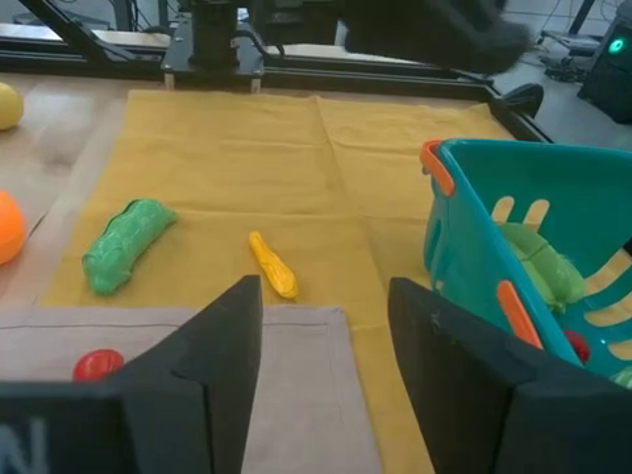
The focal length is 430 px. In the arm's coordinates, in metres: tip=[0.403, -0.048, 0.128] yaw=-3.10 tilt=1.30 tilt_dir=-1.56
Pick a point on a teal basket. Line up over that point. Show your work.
Teal basket: pixel (616, 192)
Spot straight below the gripper: below the image
Gap right in the image ≈ 0.224 m
Gap up in the image ≈ 0.172 m
Image right, in the arm's axes = (cos(yaw), sin(yaw)) = (cos(-3.10), sin(-3.10)) = (-0.999, -0.042)
Image up, in the arm's axes = (-sin(yaw), cos(yaw)) = (0.042, -0.999)
Move = gap right · image right + gap up · image up = 0.224 · (-0.999, -0.042) + 0.172 · (0.042, -0.999) = (-0.217, -0.181) m
Target = tip + move = (0.403, -0.048) + (-0.217, -0.181) = (0.186, -0.229) m
Length of the move = √((-0.217)² + (-0.181)²) = 0.283 m
Lined up before the move (within 0.02 m)? 0.283 ≥ 0.02, so no
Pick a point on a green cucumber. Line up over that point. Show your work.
Green cucumber: pixel (140, 224)
Spot straight below the gripper: below the image
Gap right in the image ≈ -0.098 m
Gap up in the image ≈ 0.166 m
Image right, in the arm's axes = (cos(yaw), sin(yaw)) = (cos(-3.10), sin(-3.10)) = (-0.999, -0.042)
Image up, in the arm's axes = (-sin(yaw), cos(yaw)) = (0.042, -0.999)
Move = gap right · image right + gap up · image up = -0.098 · (-0.999, -0.042) + 0.166 · (0.042, -0.999) = (0.105, -0.162) m
Target = tip + move = (0.403, -0.048) + (0.105, -0.162) = (0.508, -0.210) m
Length of the move = √(0.105² + (-0.162)²) = 0.193 m
Lined up before the move (within 0.02 m)? 0.193 ≥ 0.02, so no
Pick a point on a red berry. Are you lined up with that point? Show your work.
Red berry: pixel (102, 361)
Spot straight below the gripper: below the image
Gap right in the image ≈ -0.093 m
Gap up in the image ≈ 0.062 m
Image right, in the arm's axes = (cos(yaw), sin(yaw)) = (cos(-3.10), sin(-3.10)) = (-0.999, -0.042)
Image up, in the arm's axes = (-sin(yaw), cos(yaw)) = (0.042, -0.999)
Move = gap right · image right + gap up · image up = -0.093 · (-0.999, -0.042) + 0.062 · (0.042, -0.999) = (0.096, -0.058) m
Target = tip + move = (0.403, -0.048) + (0.096, -0.058) = (0.499, -0.106) m
Length of the move = √(0.096² + (-0.058)²) = 0.112 m
Lined up (within 0.02 m)? 0.112 ≥ 0.02, so no
